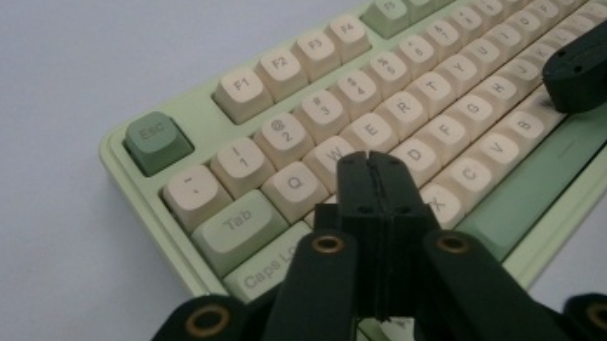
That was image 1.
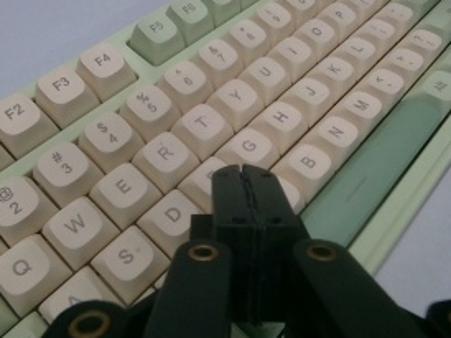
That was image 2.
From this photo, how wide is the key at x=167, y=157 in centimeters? 1.7 cm
